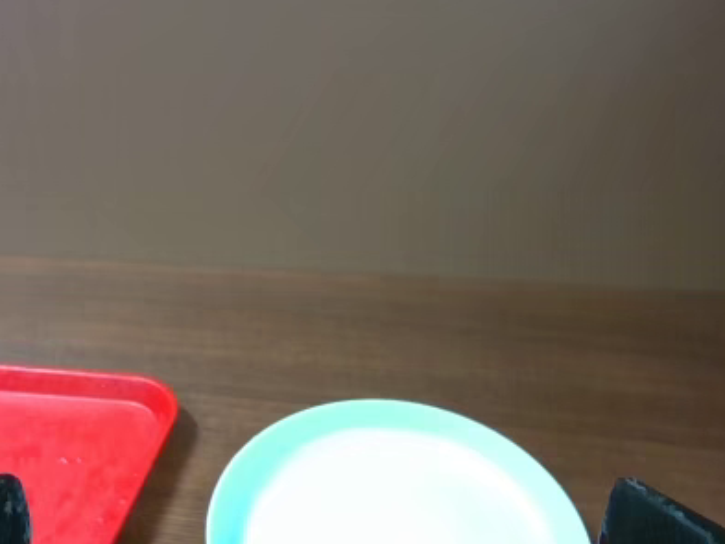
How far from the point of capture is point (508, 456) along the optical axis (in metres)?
0.342

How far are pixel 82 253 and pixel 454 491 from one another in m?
0.486

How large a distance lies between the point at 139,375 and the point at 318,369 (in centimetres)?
13.5

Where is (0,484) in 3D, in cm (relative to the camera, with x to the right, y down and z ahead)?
(-5.4, 3.1, 8.3)

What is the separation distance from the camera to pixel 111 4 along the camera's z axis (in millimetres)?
527

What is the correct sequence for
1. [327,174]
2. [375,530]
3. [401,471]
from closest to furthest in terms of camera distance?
[375,530] → [401,471] → [327,174]

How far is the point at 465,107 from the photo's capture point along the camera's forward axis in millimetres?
554

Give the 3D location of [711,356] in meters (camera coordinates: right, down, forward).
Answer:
(0.280, 0.069, 0.501)

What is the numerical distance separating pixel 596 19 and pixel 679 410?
323 millimetres

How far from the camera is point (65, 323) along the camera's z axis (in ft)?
1.655

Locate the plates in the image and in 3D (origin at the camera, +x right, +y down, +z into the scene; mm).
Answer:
[397,520], at (18, 131, 314)

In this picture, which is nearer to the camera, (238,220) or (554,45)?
(554,45)

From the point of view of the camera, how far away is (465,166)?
575 millimetres

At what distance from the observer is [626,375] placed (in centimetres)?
46.9

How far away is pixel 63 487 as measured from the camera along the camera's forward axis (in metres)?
0.327

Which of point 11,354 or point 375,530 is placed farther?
point 11,354

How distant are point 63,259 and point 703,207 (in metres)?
0.647

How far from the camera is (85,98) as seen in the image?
1.847 feet
